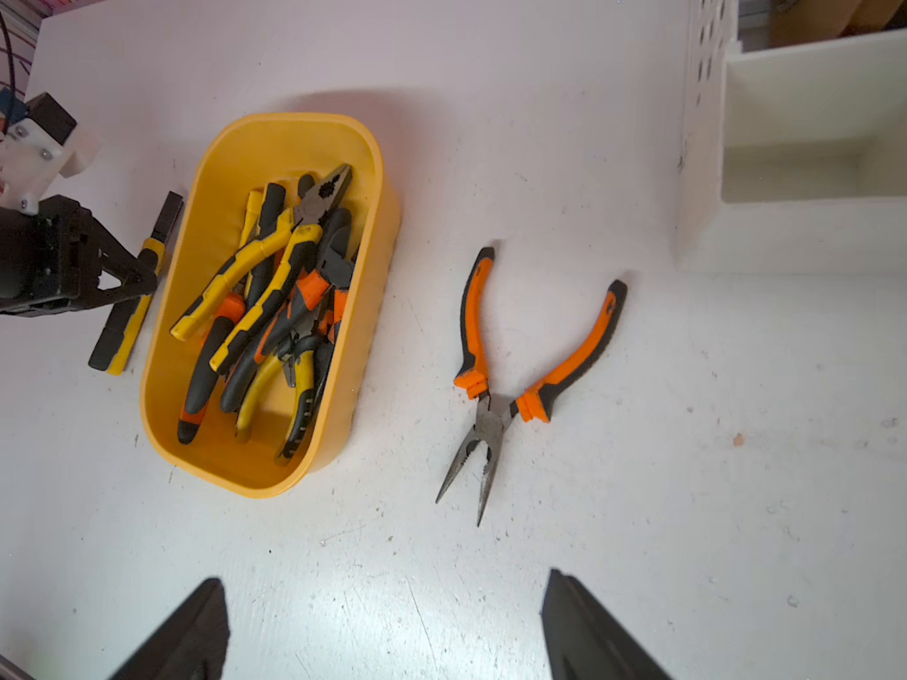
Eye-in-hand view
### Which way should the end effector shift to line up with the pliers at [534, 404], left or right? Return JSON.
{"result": "right"}

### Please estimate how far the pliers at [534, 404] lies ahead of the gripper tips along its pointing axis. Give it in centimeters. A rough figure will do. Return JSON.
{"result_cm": 17}

